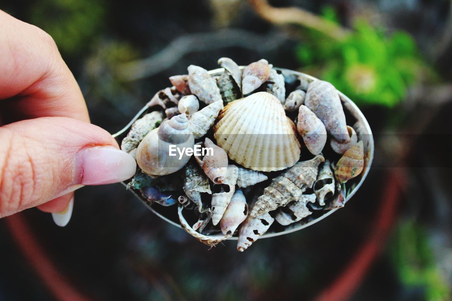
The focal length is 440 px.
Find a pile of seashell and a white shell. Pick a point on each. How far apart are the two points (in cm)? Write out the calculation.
Pile of seashell: at (245, 151), depth ≈ 10.4 cm
White shell: at (258, 133), depth ≈ 10.3 cm
Difference across the image ≈ 0.5 cm
Depth difference = 10.4 − 10.3 = 0.1 cm
Straight-line distance = √(difference across the image² + depth difference²) = √(0.5² + 0.1²) = 0.5 cm
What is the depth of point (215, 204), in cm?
10.3
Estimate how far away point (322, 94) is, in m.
0.108
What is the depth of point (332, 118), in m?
0.107
